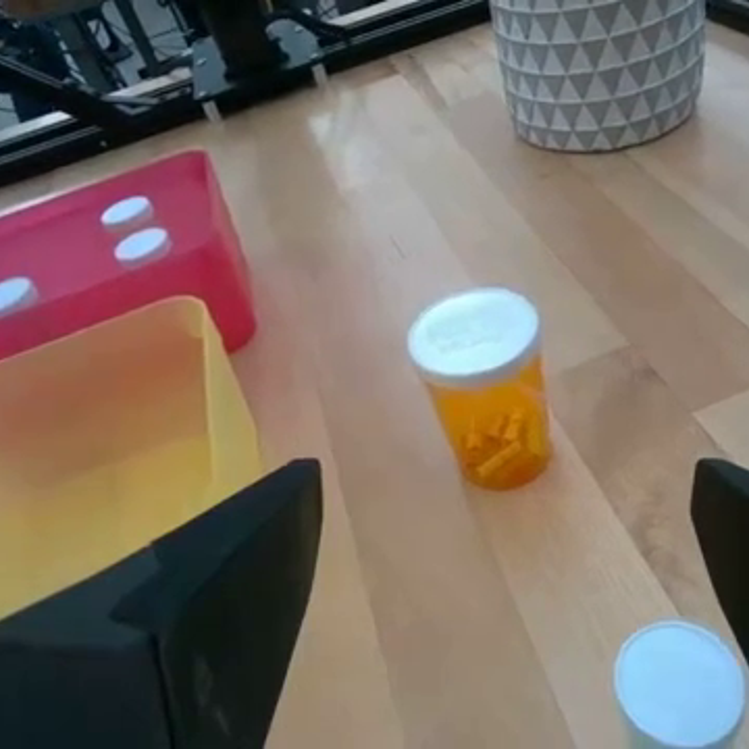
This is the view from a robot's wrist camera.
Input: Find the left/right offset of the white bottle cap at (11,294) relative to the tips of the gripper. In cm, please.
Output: Should be 22.6 cm to the left.
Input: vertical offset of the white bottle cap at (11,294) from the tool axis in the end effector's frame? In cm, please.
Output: The gripper should go 2.3 cm down.
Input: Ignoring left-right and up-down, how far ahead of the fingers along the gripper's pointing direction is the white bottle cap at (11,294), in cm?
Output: Roughly 22.2 cm.
